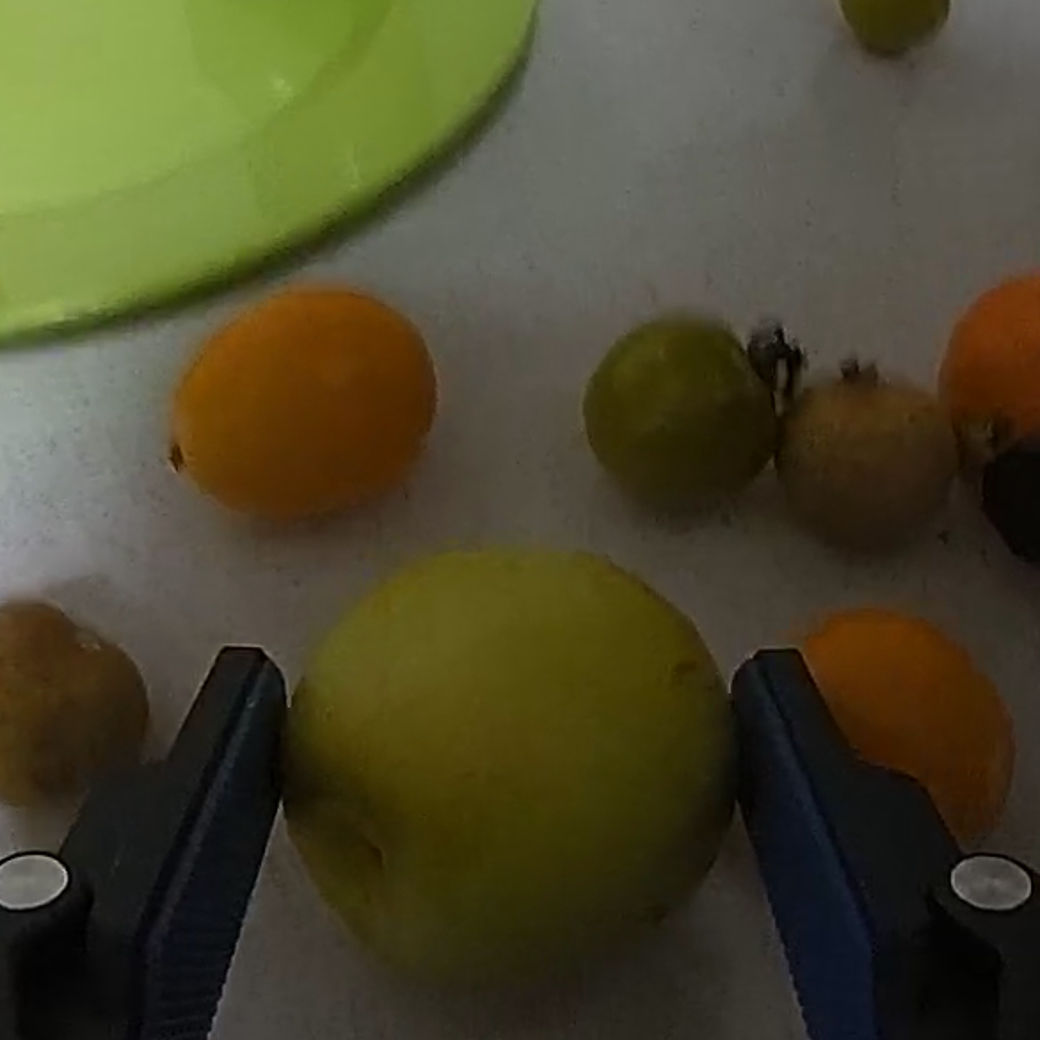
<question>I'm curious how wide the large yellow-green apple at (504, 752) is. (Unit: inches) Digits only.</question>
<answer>1.7</answer>
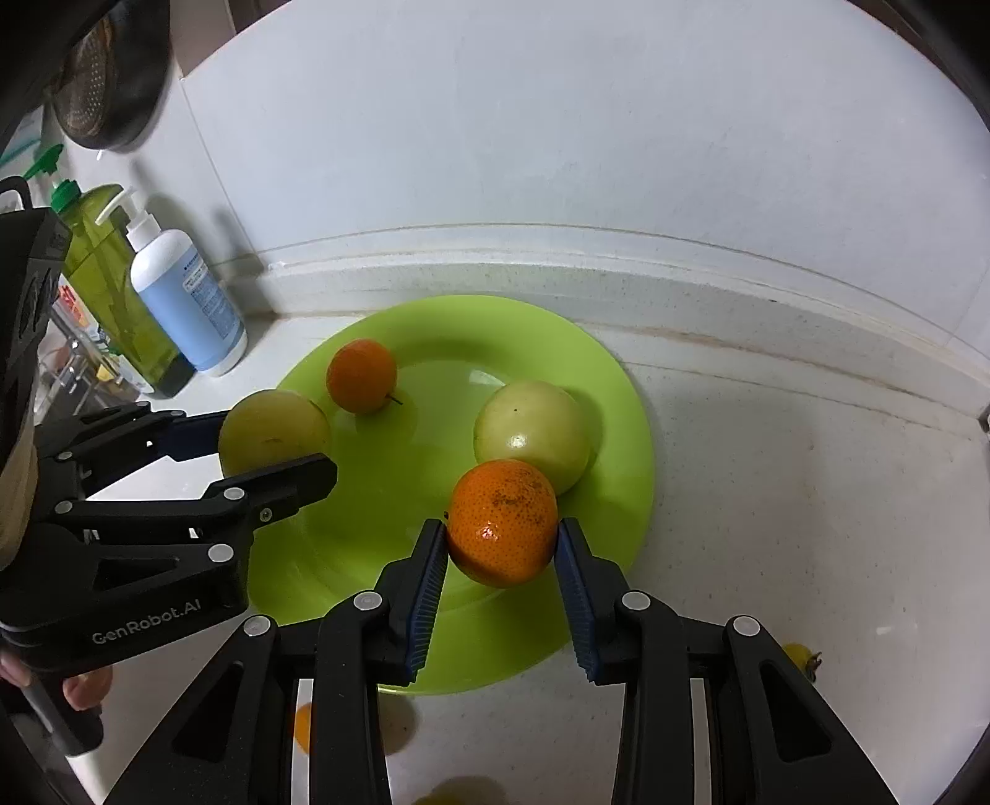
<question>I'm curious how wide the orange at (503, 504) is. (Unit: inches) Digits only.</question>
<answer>1.3</answer>
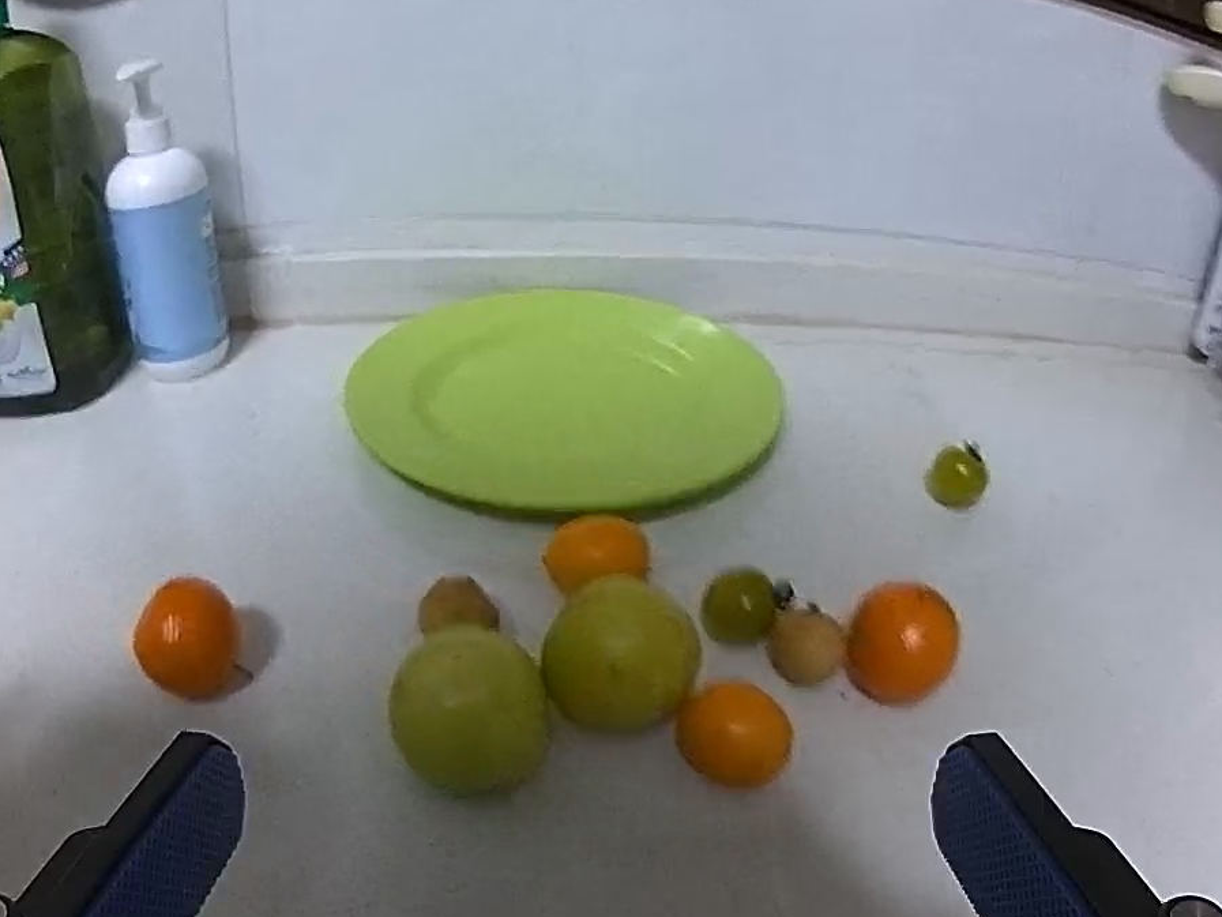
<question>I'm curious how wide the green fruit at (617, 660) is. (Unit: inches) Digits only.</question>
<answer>1.9</answer>
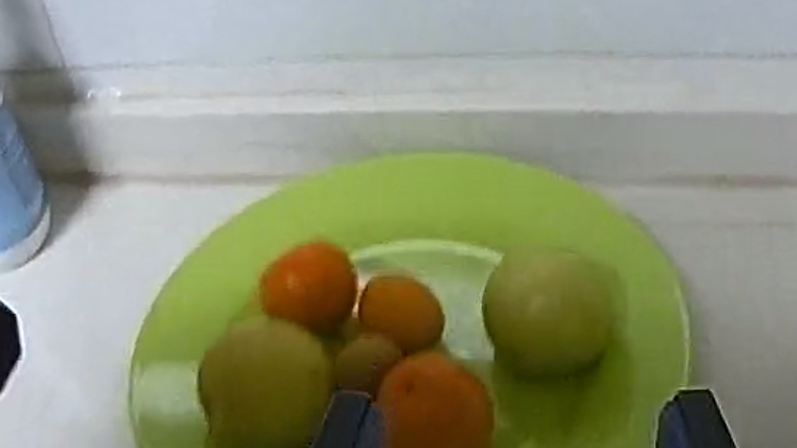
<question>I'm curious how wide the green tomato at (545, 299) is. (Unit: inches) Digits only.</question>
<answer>1.9</answer>
